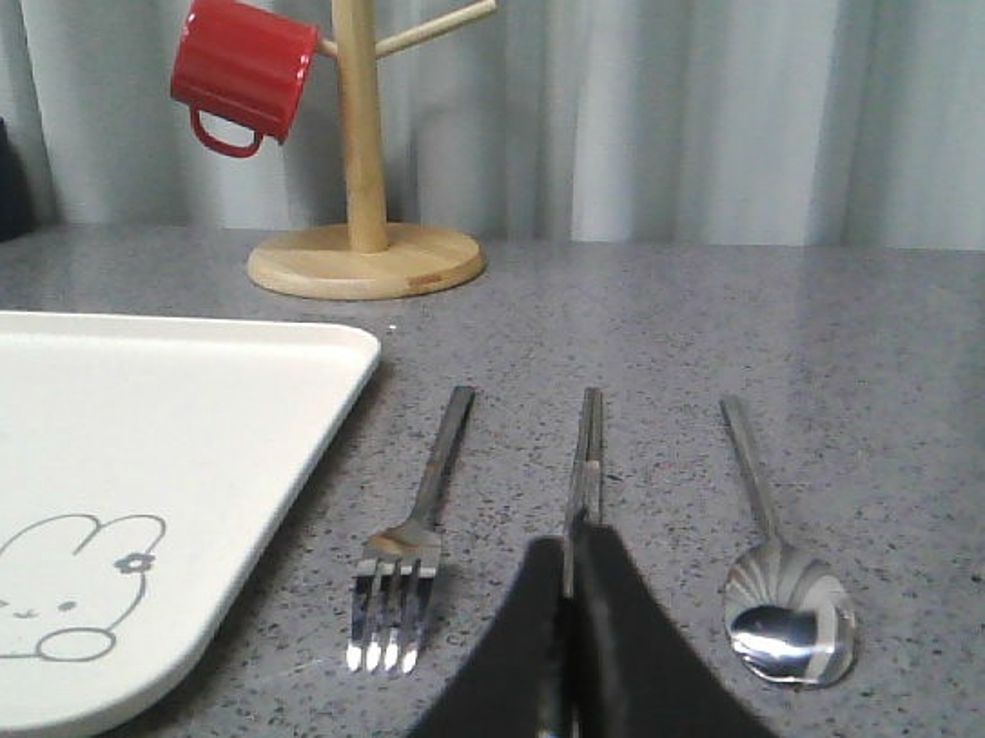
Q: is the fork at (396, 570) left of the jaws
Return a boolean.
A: true
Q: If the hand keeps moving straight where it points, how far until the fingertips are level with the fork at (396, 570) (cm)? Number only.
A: 12.5
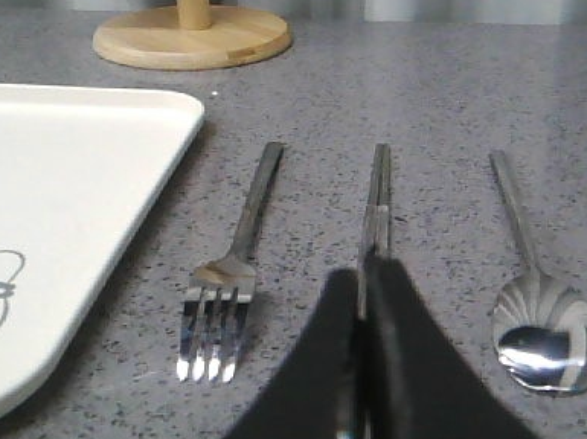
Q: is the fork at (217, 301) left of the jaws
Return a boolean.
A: true
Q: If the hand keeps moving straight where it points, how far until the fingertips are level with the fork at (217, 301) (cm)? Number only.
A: 12.4
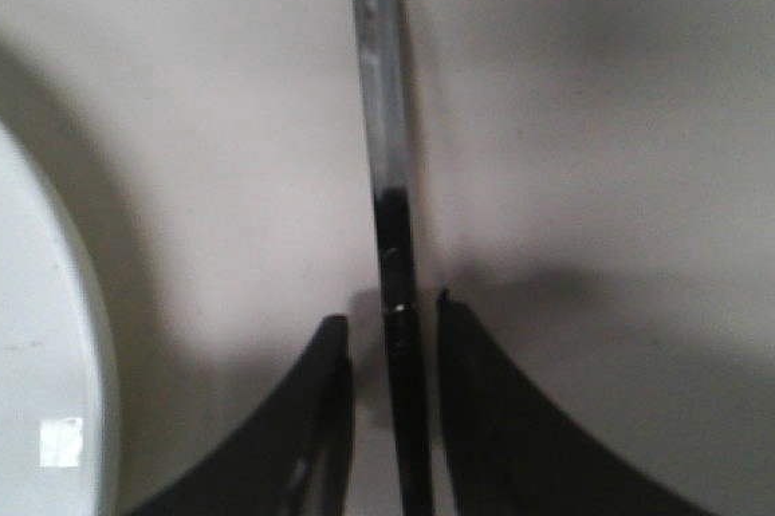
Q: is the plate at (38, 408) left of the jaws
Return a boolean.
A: true
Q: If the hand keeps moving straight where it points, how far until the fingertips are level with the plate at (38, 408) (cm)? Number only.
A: 0.9
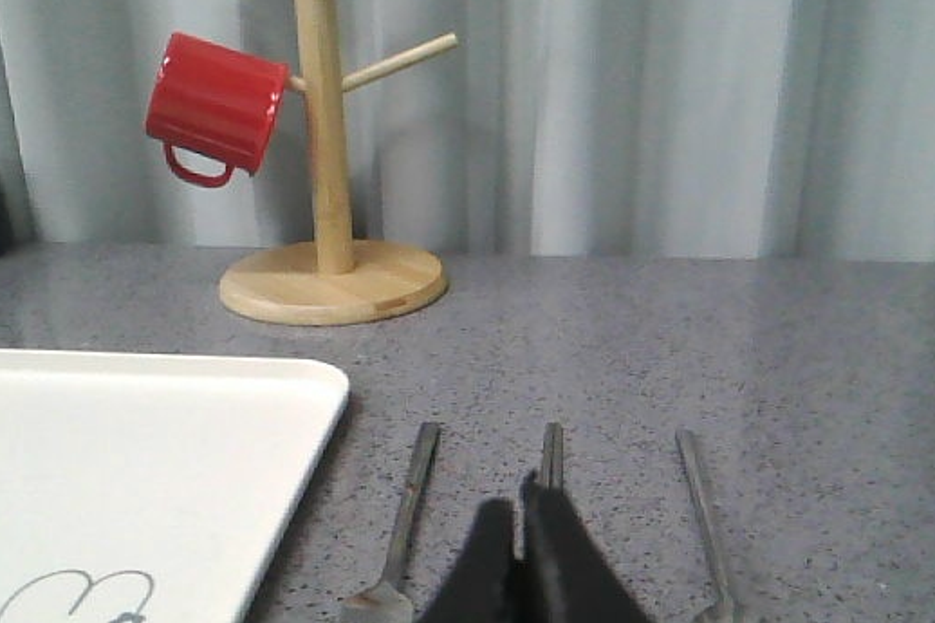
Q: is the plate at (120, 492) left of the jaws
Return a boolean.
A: true
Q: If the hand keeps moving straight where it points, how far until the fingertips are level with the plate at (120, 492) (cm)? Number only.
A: 22.2
